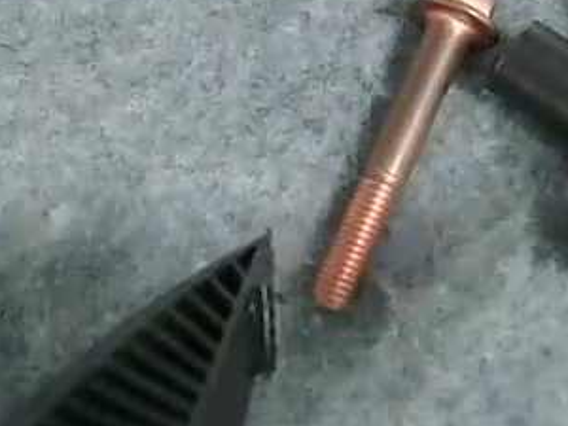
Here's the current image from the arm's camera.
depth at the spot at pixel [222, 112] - 7 in
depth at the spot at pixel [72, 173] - 7 in
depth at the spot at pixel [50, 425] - 4 in
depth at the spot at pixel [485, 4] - 7 in
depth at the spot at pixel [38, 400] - 4 in
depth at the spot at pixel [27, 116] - 8 in
